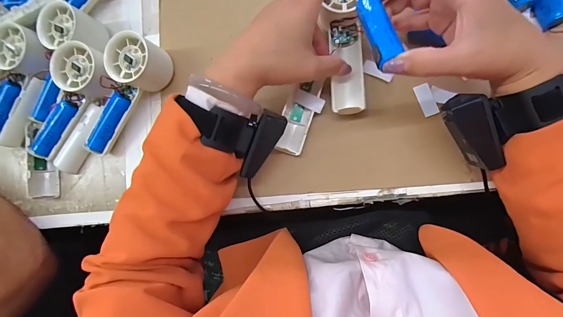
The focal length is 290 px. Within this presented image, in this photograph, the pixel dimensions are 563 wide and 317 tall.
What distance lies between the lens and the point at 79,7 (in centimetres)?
36.8

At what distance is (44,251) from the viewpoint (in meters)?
0.355

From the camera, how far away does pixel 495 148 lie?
252mm

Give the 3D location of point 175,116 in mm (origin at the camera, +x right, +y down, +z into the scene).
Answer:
(-89, -36, 244)

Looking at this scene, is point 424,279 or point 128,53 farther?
point 128,53

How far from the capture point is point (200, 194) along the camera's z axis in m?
0.254

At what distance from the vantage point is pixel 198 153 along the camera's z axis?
0.801ft

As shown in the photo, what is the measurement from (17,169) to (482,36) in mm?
555

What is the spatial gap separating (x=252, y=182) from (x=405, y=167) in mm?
168

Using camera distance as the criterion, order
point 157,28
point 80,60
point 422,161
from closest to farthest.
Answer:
point 422,161, point 80,60, point 157,28

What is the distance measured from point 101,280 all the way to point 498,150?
356mm

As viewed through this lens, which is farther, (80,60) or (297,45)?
(80,60)

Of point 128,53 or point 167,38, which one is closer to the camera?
point 128,53

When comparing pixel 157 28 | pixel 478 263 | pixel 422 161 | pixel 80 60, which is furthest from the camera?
pixel 157 28

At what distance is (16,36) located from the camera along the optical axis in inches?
13.99

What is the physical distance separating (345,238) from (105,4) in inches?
17.29

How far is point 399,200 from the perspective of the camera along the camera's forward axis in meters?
0.315

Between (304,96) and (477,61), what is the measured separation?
16.3cm

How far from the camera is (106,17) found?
38.8 cm

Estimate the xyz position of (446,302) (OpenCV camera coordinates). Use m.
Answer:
(0.129, 0.112, 0.224)

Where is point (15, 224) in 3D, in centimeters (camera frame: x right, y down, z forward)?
(-32.5, 8.0, 35.2)

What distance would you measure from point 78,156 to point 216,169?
0.228 meters

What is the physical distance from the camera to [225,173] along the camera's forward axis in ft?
0.897
